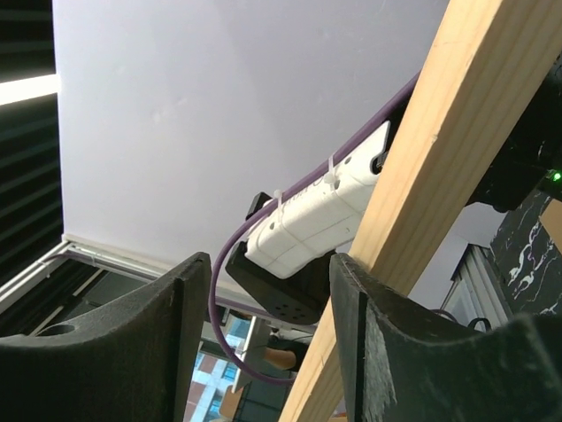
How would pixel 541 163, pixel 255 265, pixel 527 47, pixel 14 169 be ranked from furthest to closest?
pixel 14 169
pixel 255 265
pixel 541 163
pixel 527 47

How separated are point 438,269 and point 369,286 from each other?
806mm

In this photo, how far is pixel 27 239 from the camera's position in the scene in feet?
8.497

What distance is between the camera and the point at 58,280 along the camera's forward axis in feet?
12.030

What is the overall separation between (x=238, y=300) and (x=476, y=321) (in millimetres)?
459

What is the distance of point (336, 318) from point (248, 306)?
2.337 ft

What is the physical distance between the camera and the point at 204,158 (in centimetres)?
81.5

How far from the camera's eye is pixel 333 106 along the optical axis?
0.725m

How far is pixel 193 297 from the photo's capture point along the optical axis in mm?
117

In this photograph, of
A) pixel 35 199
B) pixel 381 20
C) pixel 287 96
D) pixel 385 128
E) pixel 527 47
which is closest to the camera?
pixel 527 47

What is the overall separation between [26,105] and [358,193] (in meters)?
2.465

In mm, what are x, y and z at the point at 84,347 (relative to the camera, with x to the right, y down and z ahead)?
(-28, 20, 55)

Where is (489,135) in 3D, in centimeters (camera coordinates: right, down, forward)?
(5.4, -1.9, 9.7)

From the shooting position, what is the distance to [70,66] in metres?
0.778

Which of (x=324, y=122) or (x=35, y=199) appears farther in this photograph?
(x=35, y=199)

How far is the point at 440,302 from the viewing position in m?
0.864

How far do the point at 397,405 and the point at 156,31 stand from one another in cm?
79.3

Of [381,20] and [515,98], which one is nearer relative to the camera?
[515,98]

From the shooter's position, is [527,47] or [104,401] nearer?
[104,401]

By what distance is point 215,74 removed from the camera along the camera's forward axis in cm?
73.7

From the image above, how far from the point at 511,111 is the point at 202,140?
74.9 centimetres

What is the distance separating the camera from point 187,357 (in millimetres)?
110

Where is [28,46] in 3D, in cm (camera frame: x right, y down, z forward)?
(-126.1, -82.1, 193.1)
